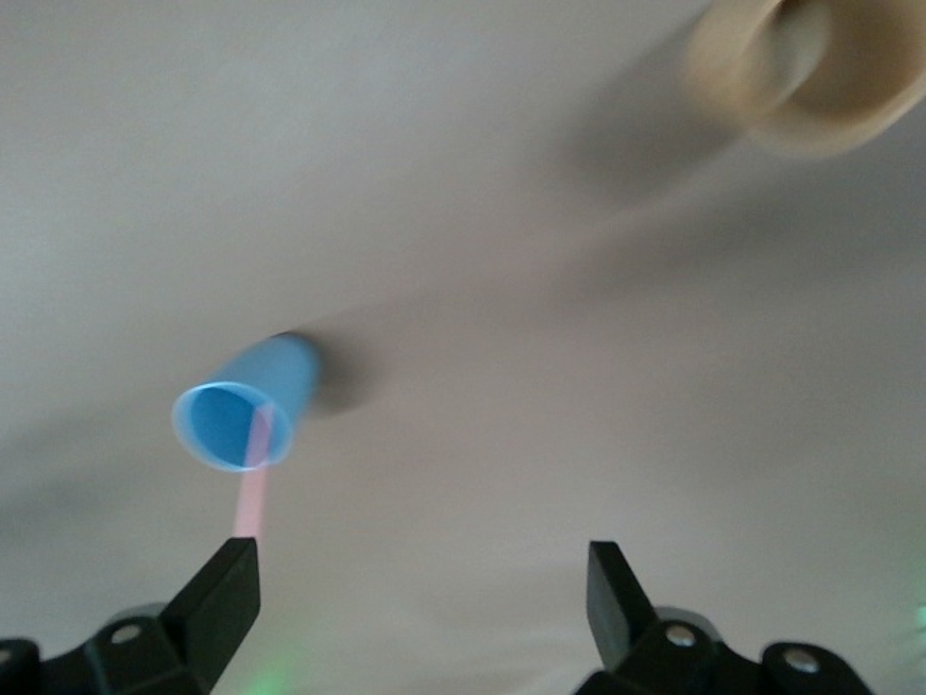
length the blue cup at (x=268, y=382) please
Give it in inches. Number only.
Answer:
4.9
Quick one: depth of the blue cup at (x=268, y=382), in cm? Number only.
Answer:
41.7
